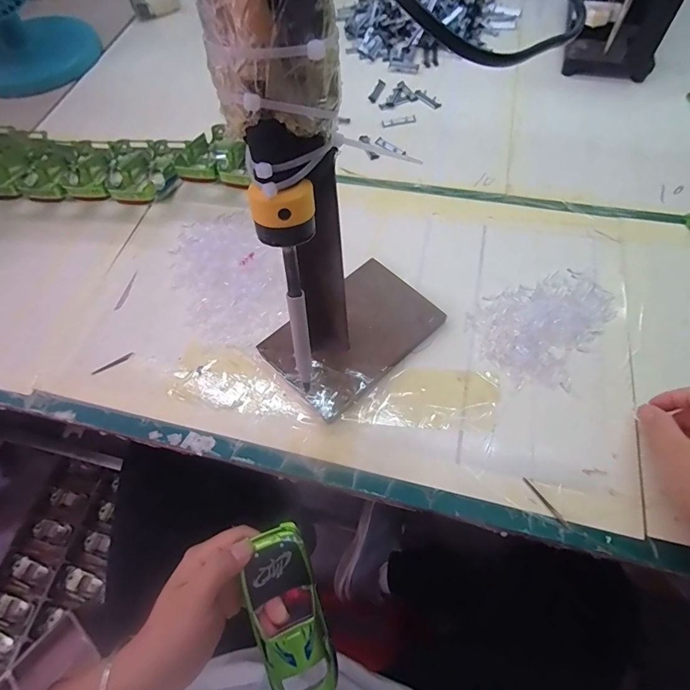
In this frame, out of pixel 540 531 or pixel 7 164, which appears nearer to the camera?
pixel 540 531

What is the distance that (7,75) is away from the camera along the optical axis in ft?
1.960

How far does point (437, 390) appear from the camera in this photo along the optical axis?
35.5 centimetres

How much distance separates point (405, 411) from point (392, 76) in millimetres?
492

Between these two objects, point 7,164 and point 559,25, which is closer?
point 7,164

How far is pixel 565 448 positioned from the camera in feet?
1.057

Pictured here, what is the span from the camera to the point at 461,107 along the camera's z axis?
1.745 ft

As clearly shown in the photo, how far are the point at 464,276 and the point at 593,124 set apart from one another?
0.988 ft

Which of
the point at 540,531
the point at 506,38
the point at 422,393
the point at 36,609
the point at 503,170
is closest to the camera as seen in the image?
the point at 540,531

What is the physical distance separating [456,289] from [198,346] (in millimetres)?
258

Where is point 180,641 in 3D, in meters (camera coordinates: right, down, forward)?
(-0.104, 0.188, 0.256)

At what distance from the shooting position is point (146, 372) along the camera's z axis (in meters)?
0.372

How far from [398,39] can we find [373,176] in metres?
0.277

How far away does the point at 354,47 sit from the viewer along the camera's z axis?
61.3 cm

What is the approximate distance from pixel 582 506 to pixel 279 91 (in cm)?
33.2

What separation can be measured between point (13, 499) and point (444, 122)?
1.323 m

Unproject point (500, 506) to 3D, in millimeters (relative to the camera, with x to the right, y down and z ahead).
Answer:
(119, 123, 307)

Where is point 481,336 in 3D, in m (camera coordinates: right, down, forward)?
(0.126, -0.008, 0.374)

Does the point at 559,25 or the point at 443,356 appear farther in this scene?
the point at 559,25

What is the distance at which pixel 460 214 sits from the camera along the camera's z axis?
0.450 metres

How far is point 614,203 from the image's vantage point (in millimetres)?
444

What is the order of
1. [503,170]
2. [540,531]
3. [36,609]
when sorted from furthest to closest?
[36,609], [503,170], [540,531]

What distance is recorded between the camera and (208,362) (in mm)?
378
